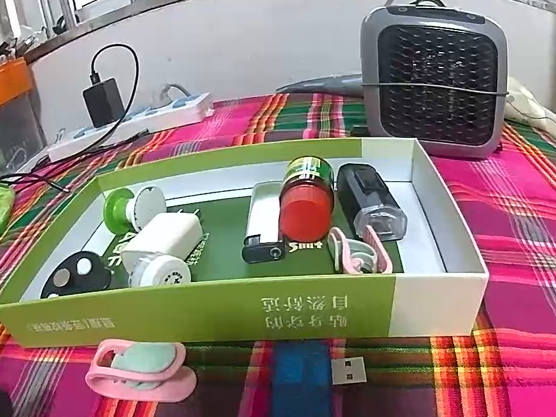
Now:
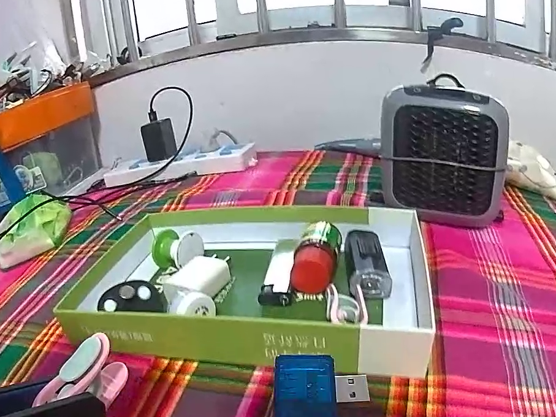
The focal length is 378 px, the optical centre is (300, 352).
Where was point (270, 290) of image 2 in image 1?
[257, 241]
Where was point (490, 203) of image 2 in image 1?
[492, 130]
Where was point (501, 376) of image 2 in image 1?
[553, 325]
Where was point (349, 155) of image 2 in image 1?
[316, 95]
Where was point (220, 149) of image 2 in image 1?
[172, 103]
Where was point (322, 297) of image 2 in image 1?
[322, 244]
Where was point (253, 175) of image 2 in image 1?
[212, 124]
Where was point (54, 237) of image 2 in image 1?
out of view
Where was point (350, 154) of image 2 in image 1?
[318, 94]
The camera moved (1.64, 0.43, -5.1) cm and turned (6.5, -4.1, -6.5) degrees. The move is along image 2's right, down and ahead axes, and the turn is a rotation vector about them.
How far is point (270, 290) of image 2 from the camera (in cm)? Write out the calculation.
Same point in image 1: (257, 241)
Lens distortion: small
Corrected for the turn = (257, 241) rotated by (-6.5, 4.1, 6.5) degrees = (295, 284)
Shift in x = 295 - 270 = 25 px
Pixels from centre = 295 - 300 = -5 px
Depth = (focal length * move right - pixels from centre * move ahead) / shift = (378 * 1.64 - (-5) * (-5.1)) / 25 = (619.92 - 25.5) / 25 = 594.42 / 25 = 23.8 cm
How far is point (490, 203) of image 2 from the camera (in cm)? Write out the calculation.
Same point in image 1: (492, 130)
Lens distortion: too large to triangulate
Depth ~ 29.0 cm
